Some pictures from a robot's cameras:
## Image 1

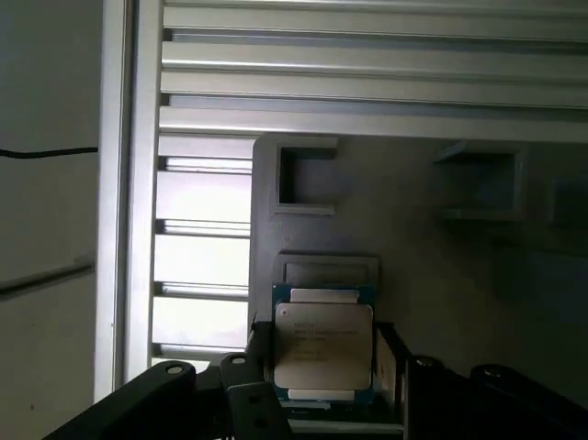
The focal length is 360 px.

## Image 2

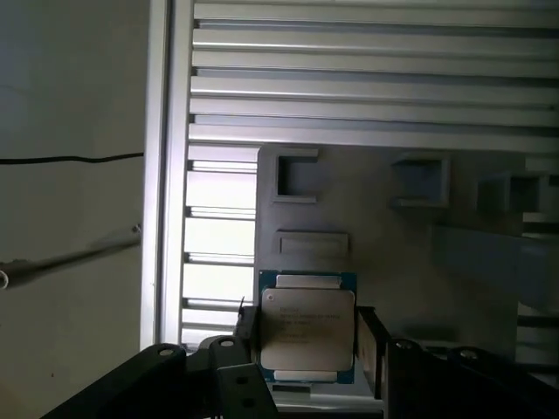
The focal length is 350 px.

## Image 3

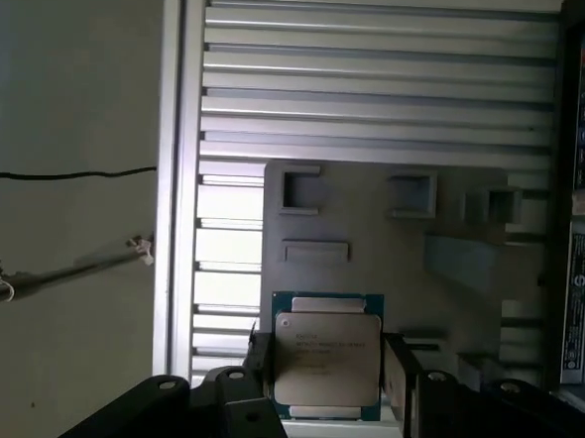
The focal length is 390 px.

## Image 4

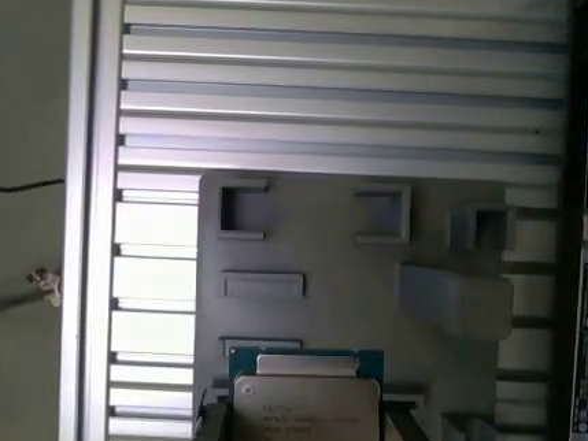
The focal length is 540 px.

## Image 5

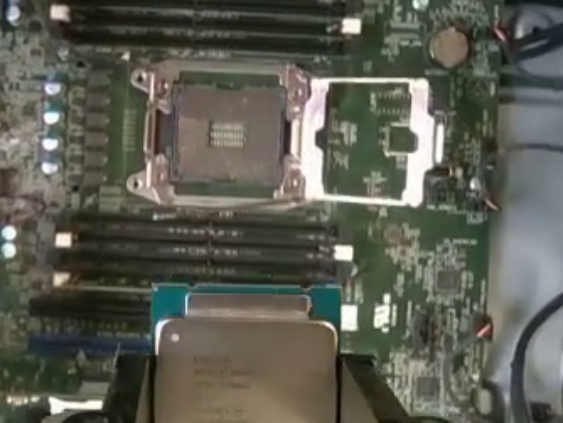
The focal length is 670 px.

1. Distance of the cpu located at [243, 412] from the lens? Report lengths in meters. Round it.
0.16 m.
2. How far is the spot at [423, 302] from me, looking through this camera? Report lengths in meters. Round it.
0.38 m.
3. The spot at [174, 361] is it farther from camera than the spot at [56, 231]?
No.
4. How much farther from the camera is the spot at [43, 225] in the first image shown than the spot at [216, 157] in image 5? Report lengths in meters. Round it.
0.73 m.
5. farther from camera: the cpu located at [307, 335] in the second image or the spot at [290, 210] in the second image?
The spot at [290, 210] in the second image.
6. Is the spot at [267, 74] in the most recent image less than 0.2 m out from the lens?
No.
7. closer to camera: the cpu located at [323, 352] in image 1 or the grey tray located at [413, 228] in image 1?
The cpu.
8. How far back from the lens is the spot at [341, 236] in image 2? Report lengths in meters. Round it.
0.27 m.
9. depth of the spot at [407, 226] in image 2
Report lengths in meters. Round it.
0.28 m.
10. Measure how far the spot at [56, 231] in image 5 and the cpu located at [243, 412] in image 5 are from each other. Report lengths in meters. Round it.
0.20 m.
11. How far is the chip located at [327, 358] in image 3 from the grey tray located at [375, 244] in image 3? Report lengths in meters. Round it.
0.21 m.
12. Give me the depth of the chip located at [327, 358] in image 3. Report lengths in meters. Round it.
0.15 m.
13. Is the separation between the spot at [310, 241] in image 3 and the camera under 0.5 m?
Yes.
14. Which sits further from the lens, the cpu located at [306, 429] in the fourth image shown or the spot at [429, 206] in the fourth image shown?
The spot at [429, 206] in the fourth image shown.
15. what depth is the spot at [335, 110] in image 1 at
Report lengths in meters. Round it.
0.22 m.
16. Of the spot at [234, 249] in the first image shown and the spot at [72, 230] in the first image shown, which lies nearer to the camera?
The spot at [234, 249] in the first image shown.
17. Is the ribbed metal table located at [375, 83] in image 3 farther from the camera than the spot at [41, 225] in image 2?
No.
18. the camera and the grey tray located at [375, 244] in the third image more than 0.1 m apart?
Yes.
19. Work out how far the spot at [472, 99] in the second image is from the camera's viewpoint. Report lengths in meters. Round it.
0.28 m.
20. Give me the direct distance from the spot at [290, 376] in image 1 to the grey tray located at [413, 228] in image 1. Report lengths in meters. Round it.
0.11 m.
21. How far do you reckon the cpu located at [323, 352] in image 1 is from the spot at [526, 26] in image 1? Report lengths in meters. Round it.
0.22 m.
